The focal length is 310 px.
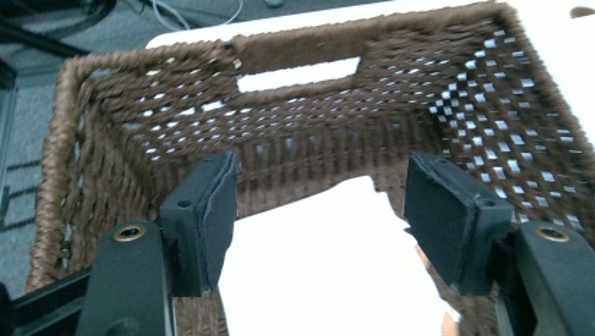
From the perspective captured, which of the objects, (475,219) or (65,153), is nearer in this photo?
(475,219)

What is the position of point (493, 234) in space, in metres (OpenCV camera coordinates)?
(0.045, 0.015, 0.071)

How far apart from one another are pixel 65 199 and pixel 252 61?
117mm

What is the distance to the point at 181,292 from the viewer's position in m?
0.08

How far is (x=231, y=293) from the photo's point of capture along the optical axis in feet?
0.68

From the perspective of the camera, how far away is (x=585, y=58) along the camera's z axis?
34.2cm

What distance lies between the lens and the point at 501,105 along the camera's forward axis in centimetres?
20.3

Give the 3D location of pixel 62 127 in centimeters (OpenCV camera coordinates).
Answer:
(-11.1, -1.9, 14.9)

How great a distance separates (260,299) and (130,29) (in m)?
1.30

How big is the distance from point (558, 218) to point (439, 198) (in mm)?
146

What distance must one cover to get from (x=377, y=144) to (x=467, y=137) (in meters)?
0.07

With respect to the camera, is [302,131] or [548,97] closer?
[548,97]

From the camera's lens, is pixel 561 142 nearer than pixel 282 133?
Yes

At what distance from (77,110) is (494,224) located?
186 mm

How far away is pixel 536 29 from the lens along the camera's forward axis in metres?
0.36

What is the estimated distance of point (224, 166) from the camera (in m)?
0.10

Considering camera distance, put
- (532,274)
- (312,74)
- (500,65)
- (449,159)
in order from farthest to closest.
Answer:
1. (312,74)
2. (449,159)
3. (500,65)
4. (532,274)

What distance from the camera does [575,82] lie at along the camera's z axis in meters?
0.33

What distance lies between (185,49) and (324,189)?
0.15 m

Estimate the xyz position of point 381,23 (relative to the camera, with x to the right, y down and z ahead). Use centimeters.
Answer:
(4.9, -8.4, 18.1)

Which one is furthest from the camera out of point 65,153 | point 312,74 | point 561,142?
point 312,74

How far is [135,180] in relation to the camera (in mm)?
219

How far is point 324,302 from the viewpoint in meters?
0.21
